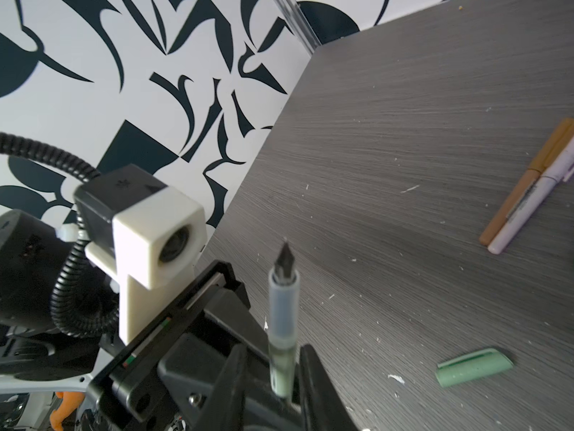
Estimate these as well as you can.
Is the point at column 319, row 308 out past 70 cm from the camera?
no
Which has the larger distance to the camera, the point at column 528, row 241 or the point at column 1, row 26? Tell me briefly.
The point at column 1, row 26 is more distant.
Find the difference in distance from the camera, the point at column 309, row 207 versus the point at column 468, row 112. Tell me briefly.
My estimate is 11.7 cm.
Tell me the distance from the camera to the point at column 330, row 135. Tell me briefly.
Somewhere near 49.4 cm.
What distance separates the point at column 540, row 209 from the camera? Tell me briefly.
24.5 cm from the camera.
